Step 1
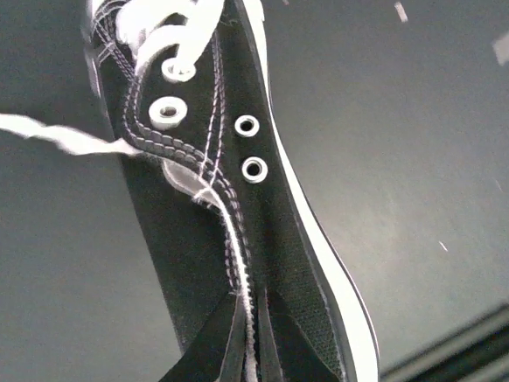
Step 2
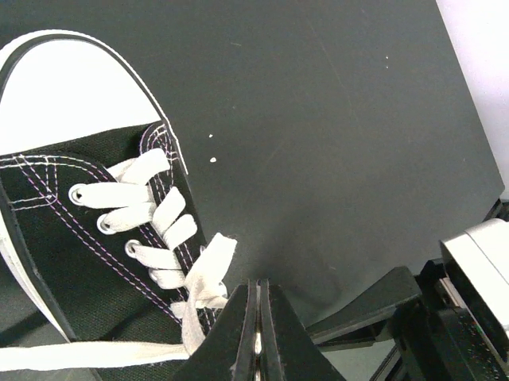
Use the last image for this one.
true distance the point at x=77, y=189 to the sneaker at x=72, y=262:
32 millimetres
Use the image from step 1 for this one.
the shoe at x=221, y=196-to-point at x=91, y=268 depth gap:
127 millimetres
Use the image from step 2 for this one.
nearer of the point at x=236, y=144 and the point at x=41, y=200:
the point at x=41, y=200
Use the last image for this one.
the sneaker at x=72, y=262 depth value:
133 millimetres
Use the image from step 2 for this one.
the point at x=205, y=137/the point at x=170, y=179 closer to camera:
the point at x=170, y=179
